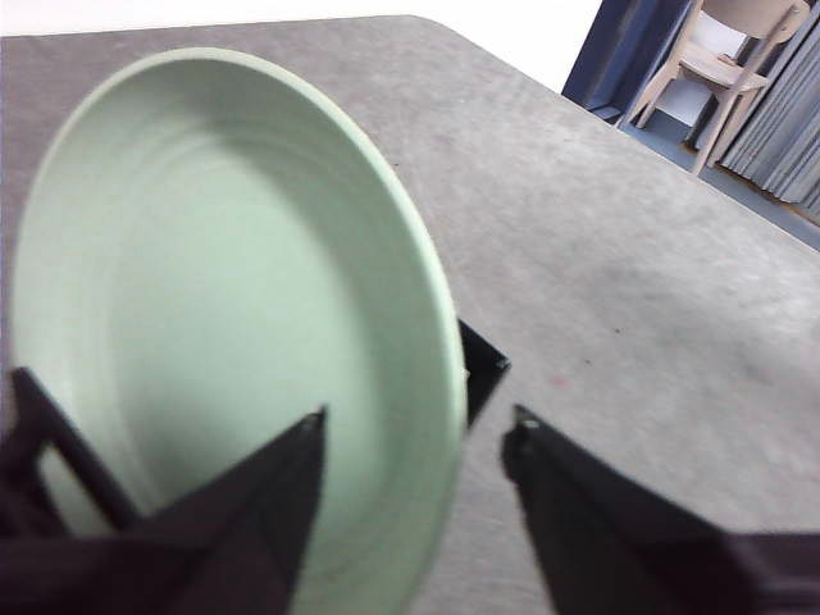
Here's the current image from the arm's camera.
Along the approach direction, how far must the gripper still advance to reach the green plate at <231, 308>? Reply in plain English.
=> Projected onto the approach axis, the distance from the fingertips to the green plate at <231, 308> comes to 97 millimeters.
The green plate at <231, 308>, relative to the gripper: left side or right side? Reply in plain English.
=> Relative to the end effector, the green plate at <231, 308> falls on the left.
